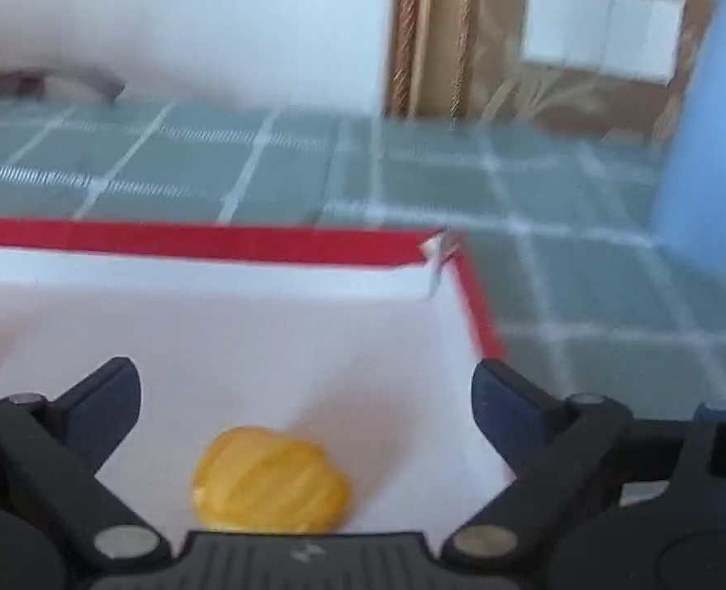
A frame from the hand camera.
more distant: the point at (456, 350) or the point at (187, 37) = The point at (187, 37)
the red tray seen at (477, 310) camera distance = 10 in
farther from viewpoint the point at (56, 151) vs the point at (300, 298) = The point at (56, 151)
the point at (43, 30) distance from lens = 24 in
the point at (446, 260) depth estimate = 11 in
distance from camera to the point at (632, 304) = 13 in
